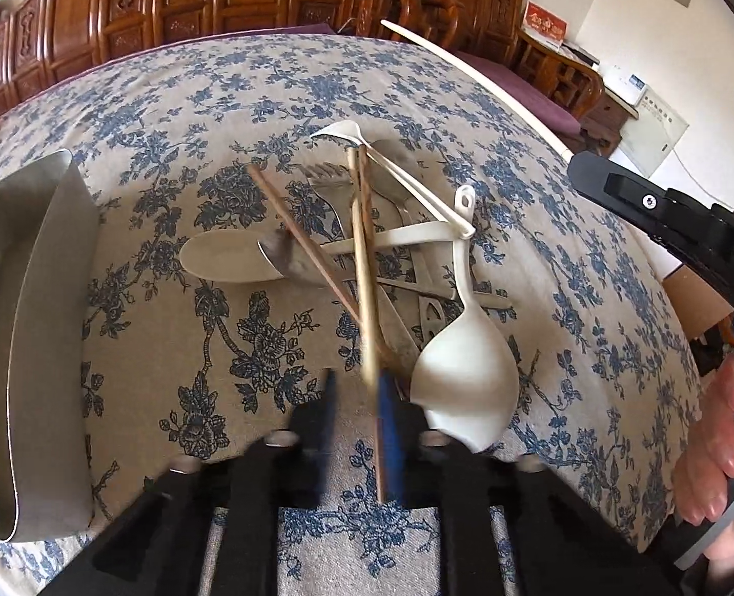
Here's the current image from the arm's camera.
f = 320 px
<question>Is the point at <432, 223> in front of the point at <466, 110>, as seen from the camera? True or false?</question>
<answer>true</answer>
<question>how far away is the point at <391, 405> from the camera in this shot
In millimeters, please.</question>
<answer>99 mm</answer>
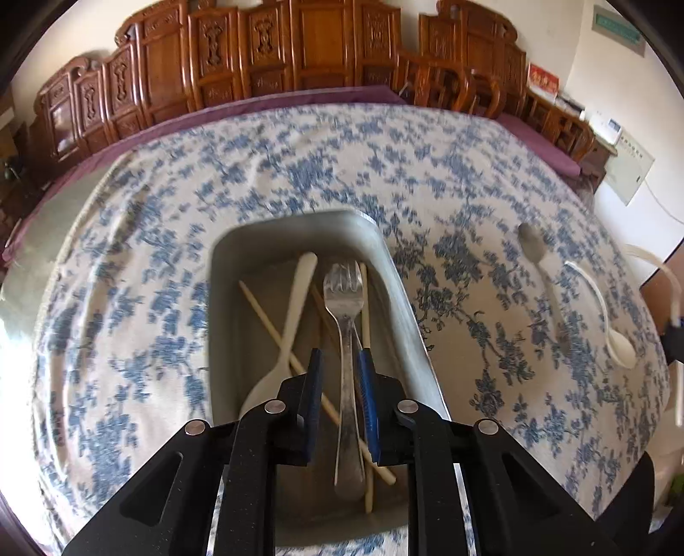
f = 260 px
<question>Is the point at <309, 320> in front of the point at <332, 506>, as seen from the camera? True or false?</question>
<answer>false</answer>
<question>how far away is the point at <204, 428> from the camera in this shot
In millimeters, please.</question>
<answer>67 mm</answer>
